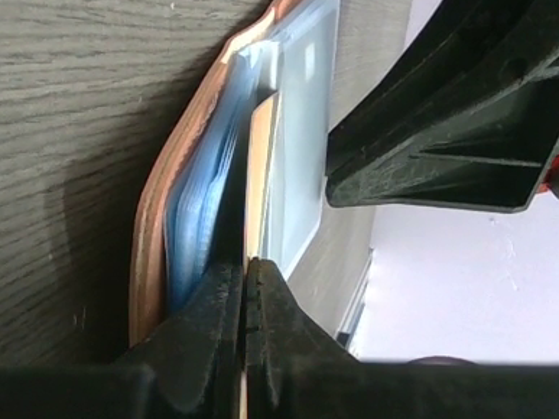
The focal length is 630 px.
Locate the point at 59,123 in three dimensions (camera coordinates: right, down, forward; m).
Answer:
(-0.034, -0.013, 0.094)

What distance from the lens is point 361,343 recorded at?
819 millimetres

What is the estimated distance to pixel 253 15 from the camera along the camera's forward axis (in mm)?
174

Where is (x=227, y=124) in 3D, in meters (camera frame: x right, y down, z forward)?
(-0.012, -0.019, 0.140)

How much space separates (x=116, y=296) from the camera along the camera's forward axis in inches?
4.87

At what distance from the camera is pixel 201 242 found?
5.02 inches

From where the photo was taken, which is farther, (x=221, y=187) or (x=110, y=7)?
(x=221, y=187)

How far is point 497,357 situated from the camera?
77.7cm

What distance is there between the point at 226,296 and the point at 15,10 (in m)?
0.060

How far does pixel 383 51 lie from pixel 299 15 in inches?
12.42

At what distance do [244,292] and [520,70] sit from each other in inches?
5.30

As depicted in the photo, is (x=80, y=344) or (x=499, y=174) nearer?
(x=80, y=344)

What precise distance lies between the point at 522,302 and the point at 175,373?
2.422ft

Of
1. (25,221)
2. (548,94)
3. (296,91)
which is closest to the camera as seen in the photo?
(25,221)

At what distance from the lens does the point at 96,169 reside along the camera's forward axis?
107 mm

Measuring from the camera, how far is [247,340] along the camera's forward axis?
3.80 inches

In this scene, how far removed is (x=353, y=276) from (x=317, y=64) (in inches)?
16.98

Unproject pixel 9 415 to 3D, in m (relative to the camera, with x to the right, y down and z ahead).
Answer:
(-0.014, 0.011, 0.032)

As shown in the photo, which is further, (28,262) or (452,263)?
(452,263)

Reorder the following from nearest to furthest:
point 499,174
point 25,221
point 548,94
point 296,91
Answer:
1. point 25,221
2. point 296,91
3. point 548,94
4. point 499,174

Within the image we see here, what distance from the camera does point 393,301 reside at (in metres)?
0.793

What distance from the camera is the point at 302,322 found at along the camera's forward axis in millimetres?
101

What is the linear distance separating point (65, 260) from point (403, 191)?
16.5 cm
